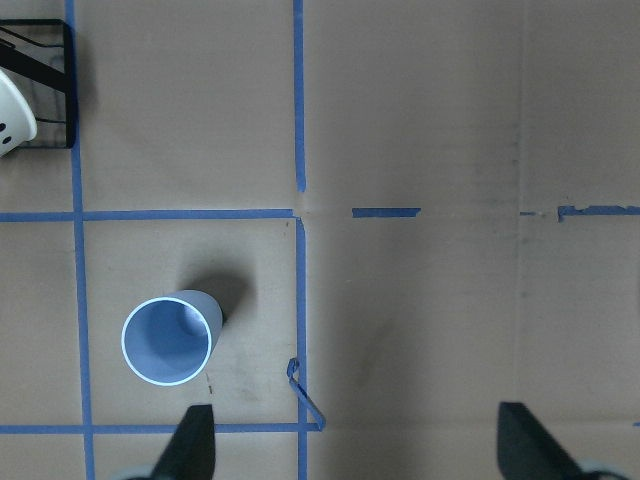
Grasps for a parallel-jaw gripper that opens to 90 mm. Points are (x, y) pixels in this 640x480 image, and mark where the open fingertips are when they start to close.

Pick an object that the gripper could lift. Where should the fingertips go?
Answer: [[141, 298], [207, 370]]

